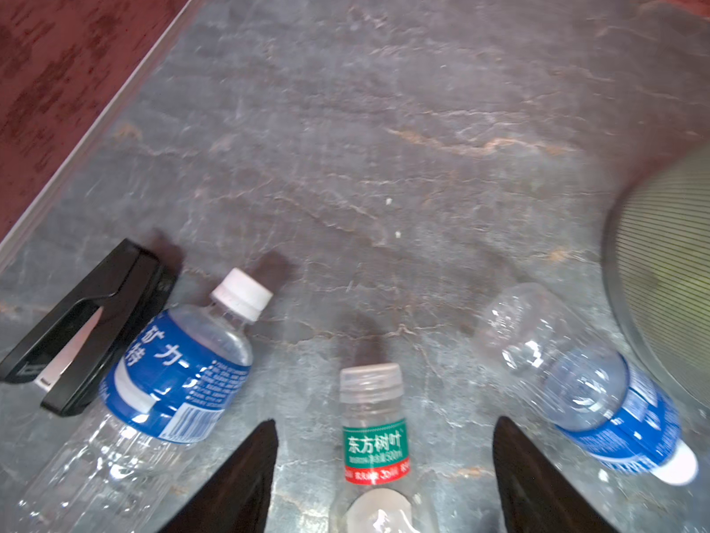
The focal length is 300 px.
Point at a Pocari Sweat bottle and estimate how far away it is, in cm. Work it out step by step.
Pixel: (176, 378)
Edge pixels: (101, 383), (189, 447)
Span in the image = √((189 − 101)² + (447 − 383)²) = 109 px
True span ≈ 5.4 cm
Distance from the camera = focal length × true span / span in the image = 300 × 5.4 / 109 = 14.9 cm
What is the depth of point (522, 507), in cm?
7.8
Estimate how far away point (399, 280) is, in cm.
24.3
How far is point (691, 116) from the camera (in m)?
0.315
